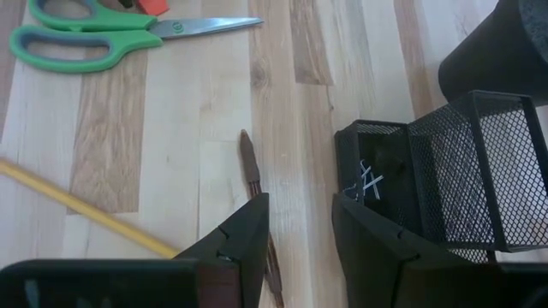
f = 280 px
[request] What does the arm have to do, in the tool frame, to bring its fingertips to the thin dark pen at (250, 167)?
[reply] You'd move 3.1 centimetres to the left, 3.4 centimetres down and 11.7 centimetres forward.
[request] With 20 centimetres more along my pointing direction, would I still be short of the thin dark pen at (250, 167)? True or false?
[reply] False.
